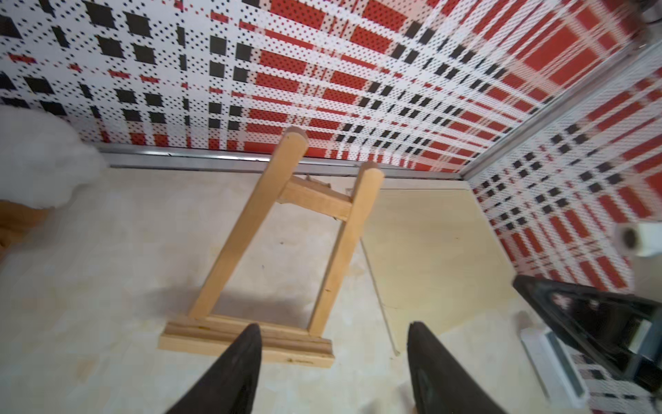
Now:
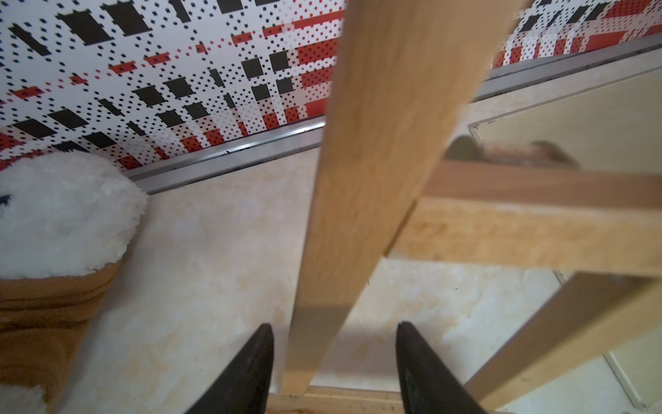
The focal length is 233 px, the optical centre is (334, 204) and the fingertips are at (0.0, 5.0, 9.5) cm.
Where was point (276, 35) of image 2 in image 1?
[239, 97]
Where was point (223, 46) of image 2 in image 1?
[200, 89]
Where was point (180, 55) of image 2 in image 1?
[167, 83]
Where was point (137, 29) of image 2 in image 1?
[147, 61]
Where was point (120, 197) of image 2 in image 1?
[91, 160]
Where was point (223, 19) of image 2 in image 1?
[209, 78]
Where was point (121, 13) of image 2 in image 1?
[142, 51]
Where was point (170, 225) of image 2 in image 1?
[104, 194]
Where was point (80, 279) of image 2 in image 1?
[28, 210]
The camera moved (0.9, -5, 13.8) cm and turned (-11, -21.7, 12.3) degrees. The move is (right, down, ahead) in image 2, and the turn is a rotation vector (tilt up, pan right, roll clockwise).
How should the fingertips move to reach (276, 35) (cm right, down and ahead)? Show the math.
Match in image 1: (239, 97)
Lens distortion: small
Corrected for the turn = (239, 97) rotated by (11, 21.7, -12.3) degrees = (302, 66)
Disparity in y = 66 - 35 = 31 px
Pixels from centre = 66 - 204 = -138 px
Depth = (focal length * move down - pixels from centre * move ahead) / disparity = (233 * (-5) - (-138) * 13.8) / 31 = (-1165 - (-1904.4)) / 31 = 739.4 / 31 = 23.9 cm
Right of the camera ≈ -6.0 cm
Down from the camera ≈ -16.3 cm
Offset = (right, down, depth) - fingertips = (-6.0, -16.3, 23.9) - (0.0, 5.0, 9.5) = (-6.0, -21.3, 14.4) cm
Is that point where the fingertips would close? no
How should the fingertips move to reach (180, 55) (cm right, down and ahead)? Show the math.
Match in image 1: (167, 83)
Lens distortion: small
Corrected for the turn = (167, 83) rotated by (11, 21.7, -12.3) degrees = (244, 78)
Disparity in x = 244 - 180 = 64 px
Pixels from centre = 244 - 334 = -90 px
Depth = (focal length * move right - pixels from centre * move ahead) / disparity = (233 * 0.9 - (-90) * 13.8) / 64 = (209.7 - (-1242)) / 64 = 1451.7 / 64 = 22.7 cm
Right of the camera ≈ -15.1 cm
Down from the camera ≈ -13.7 cm
Offset = (right, down, depth) - fingertips = (-15.1, -13.7, 22.7) - (0.0, 5.0, 9.5) = (-15.1, -18.7, 13.2) cm
Is that point where the fingertips would close? no
